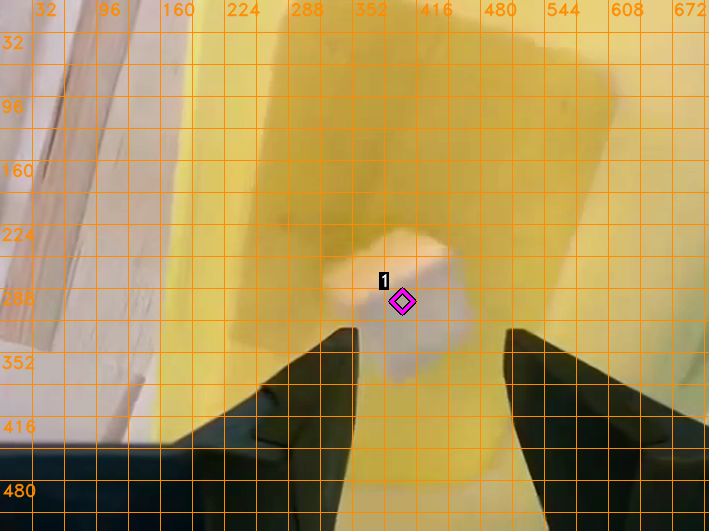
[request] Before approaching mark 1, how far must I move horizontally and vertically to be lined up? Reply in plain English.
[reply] 0.008 metres left and 0.004 metres up should do it.
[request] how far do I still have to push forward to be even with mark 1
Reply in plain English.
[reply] Something like 0.020 metres.
